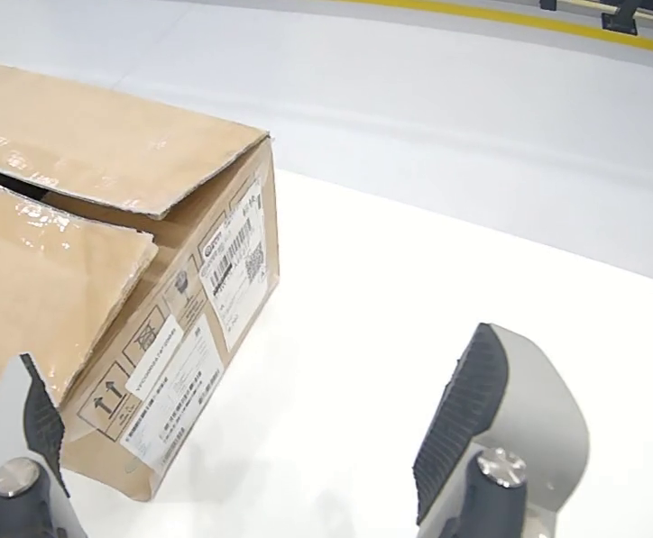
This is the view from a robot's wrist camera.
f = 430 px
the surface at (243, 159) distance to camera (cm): 28
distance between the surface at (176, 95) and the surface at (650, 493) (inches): 68
